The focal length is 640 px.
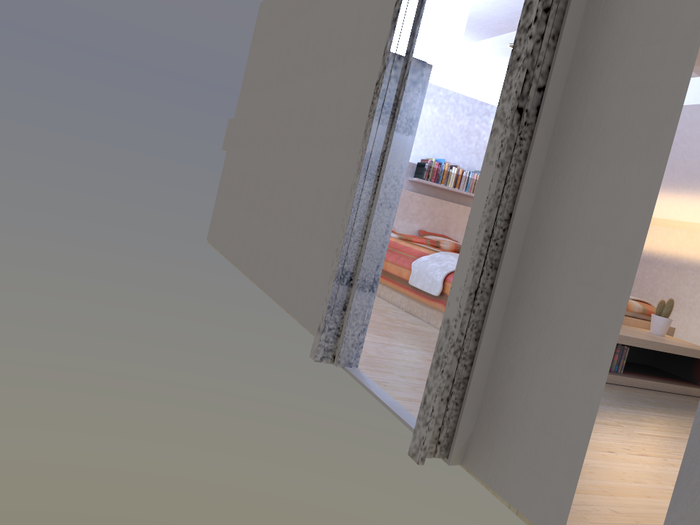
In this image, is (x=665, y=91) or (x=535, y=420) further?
(x=535, y=420)

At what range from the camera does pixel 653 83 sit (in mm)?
1525

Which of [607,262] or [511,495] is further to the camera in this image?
[511,495]

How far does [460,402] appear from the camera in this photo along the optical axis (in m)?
1.92

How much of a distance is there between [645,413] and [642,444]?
68 cm

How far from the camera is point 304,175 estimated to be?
3.93 meters

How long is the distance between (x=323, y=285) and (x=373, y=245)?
0.67m

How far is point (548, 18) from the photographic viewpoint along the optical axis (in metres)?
1.81

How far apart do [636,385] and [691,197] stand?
291cm

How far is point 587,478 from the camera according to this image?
205cm

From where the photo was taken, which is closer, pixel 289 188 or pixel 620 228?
pixel 620 228

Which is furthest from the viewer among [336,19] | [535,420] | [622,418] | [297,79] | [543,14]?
[297,79]

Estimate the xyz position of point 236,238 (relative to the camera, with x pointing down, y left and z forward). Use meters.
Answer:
(-0.20, 0.94, 5.31)

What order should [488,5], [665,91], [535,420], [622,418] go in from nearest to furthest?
[665,91] < [535,420] < [622,418] < [488,5]

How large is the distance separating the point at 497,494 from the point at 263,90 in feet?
14.3

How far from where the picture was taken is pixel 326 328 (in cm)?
270

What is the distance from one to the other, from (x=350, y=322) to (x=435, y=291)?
68.7 inches

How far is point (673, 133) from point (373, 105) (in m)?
1.40

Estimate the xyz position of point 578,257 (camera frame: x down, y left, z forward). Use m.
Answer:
(-0.01, -0.59, 1.64)

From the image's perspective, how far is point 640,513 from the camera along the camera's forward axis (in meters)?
1.86

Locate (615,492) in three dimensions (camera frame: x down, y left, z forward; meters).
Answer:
(0.71, -0.82, 1.99)

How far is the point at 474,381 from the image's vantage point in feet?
6.18

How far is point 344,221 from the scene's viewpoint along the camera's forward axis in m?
2.70
